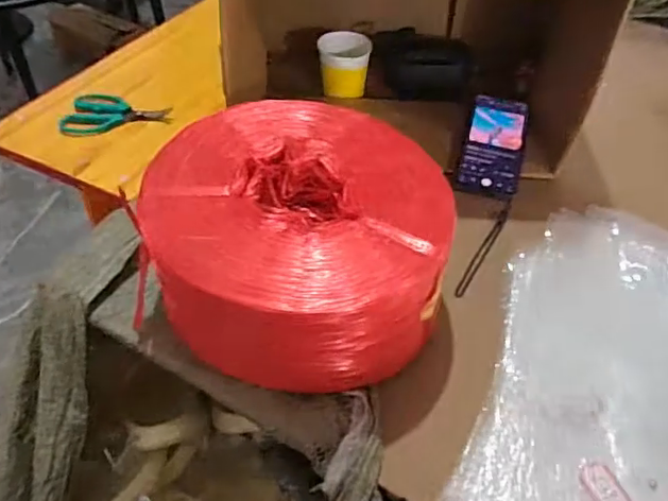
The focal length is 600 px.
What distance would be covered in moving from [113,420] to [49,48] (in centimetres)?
226.7

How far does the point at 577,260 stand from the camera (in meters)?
0.59

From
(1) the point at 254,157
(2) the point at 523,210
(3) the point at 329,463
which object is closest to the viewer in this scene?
(3) the point at 329,463

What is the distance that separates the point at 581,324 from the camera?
1.800ft

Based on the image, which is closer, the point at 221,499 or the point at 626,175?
the point at 221,499

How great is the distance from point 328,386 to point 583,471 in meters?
0.21

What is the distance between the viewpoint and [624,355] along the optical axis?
1.743 feet

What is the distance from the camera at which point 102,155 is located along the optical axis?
2.667 feet

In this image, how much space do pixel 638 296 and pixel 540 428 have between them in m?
0.19

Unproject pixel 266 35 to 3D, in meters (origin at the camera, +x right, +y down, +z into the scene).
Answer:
(-0.098, -0.310, 0.870)

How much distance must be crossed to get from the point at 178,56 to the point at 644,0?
913mm

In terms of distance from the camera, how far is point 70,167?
2.615 ft

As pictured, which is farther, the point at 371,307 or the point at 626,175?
the point at 626,175

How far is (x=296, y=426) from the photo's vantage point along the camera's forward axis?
0.53 m

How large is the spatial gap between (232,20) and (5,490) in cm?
55.5

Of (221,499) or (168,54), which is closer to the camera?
(221,499)

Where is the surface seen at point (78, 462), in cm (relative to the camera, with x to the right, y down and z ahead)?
(-27.7, 23.0, 65.6)

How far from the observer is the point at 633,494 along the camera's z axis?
440 millimetres

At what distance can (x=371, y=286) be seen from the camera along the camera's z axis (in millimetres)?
494

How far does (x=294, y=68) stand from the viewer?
913 mm

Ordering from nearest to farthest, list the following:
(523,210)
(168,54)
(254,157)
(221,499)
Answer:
1. (254,157)
2. (221,499)
3. (523,210)
4. (168,54)

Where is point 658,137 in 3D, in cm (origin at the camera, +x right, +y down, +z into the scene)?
(44.2, -15.4, 81.3)

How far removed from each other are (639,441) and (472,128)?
445 millimetres
